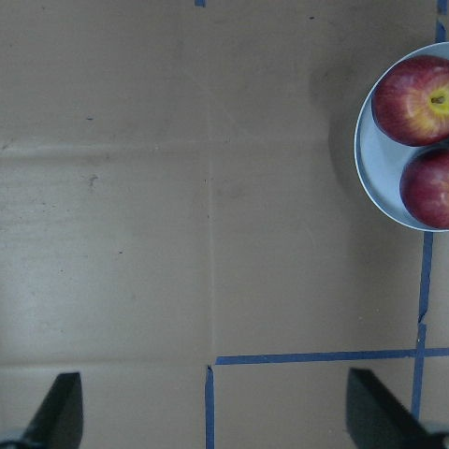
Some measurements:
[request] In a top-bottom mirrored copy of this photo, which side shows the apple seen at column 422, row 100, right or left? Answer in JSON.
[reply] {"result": "right"}
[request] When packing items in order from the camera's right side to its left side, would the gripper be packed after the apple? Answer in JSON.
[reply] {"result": "yes"}
